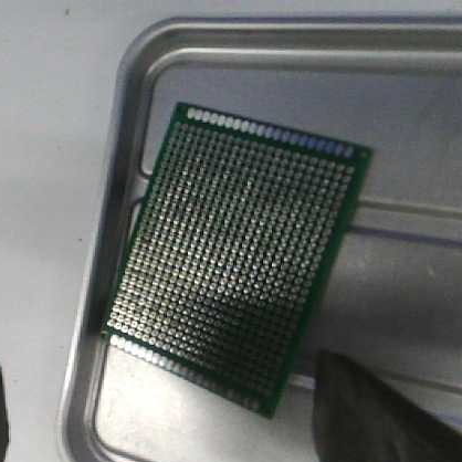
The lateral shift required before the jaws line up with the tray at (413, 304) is 65 mm to the right.
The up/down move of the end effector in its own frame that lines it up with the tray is 10 mm up.
